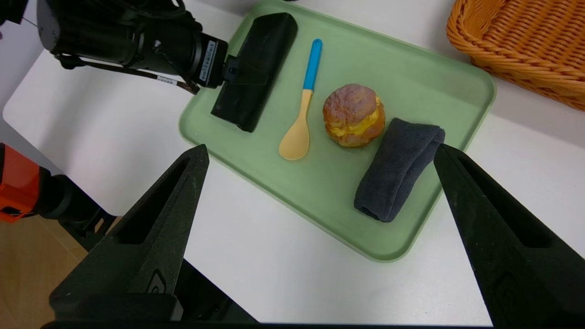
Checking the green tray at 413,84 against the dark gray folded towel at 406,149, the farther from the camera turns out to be the green tray.
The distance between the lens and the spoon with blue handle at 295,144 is 41.1 centimetres.
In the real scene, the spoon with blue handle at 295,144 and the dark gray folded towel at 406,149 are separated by 14.8 centimetres, point to point.
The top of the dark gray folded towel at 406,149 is 5.3 centimetres above the work surface.
